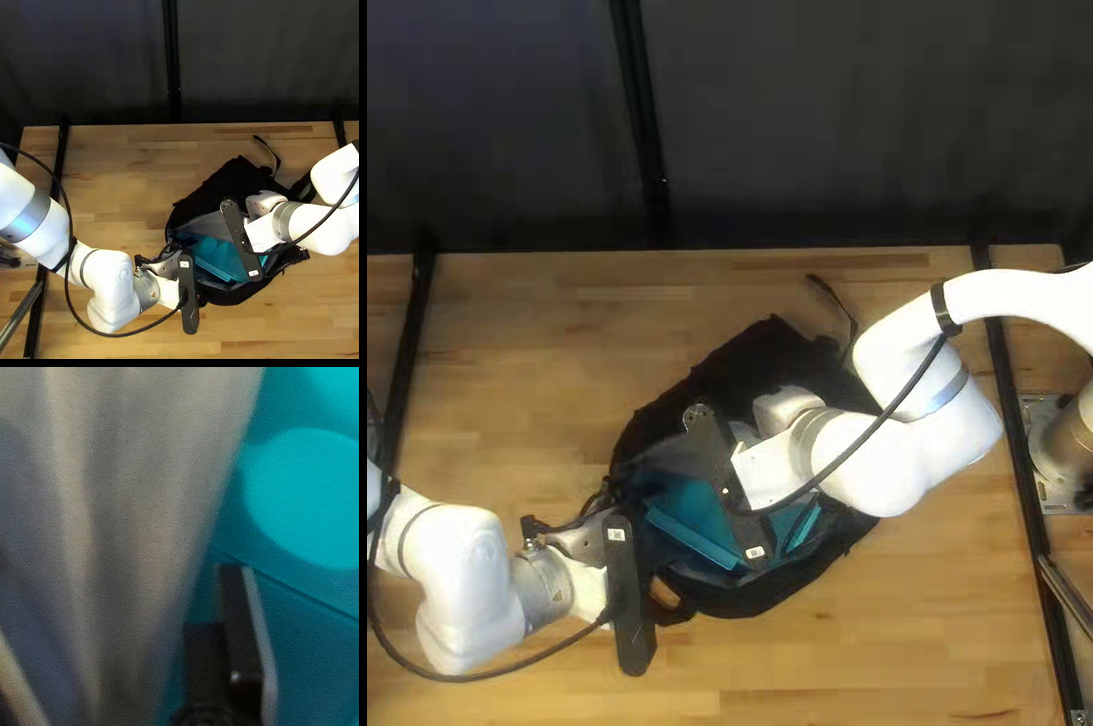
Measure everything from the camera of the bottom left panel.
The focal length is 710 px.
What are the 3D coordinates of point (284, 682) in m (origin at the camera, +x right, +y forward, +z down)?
(0.027, 0.186, 0.035)

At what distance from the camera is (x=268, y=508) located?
20.0 centimetres

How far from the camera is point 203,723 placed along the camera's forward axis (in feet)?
0.349

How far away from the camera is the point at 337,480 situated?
0.194 meters

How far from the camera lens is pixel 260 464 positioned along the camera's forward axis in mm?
205

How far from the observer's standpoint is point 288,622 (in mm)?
190

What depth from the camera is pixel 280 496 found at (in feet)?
0.655

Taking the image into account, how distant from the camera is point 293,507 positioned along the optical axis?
19.7cm

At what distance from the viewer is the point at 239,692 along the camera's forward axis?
11.2 cm

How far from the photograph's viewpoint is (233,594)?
13.2cm
